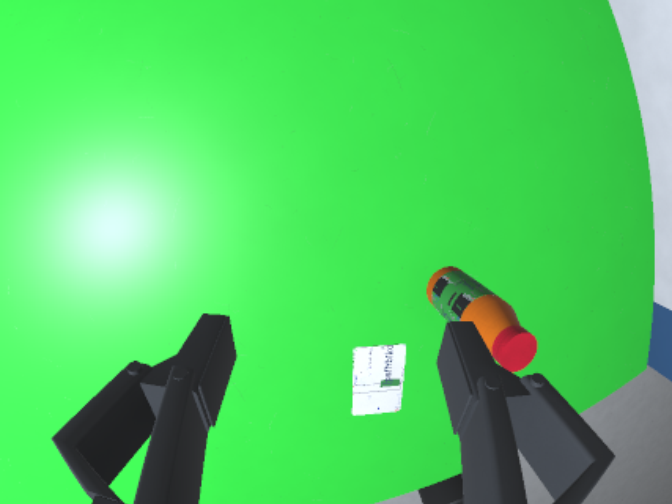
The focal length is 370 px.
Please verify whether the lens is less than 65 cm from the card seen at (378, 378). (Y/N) Y
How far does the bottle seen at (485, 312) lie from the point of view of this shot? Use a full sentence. The estimated depth of the bottle seen at (485, 312) from the camera is 25.0 cm.
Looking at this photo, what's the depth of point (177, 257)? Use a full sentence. The distance from the camera to point (177, 257) is 31.8 cm.
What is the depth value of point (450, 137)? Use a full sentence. The estimated depth of point (450, 137) from the camera is 31.7 cm.
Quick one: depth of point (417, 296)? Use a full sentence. The camera's distance to point (417, 296) comes out to 35.0 cm.
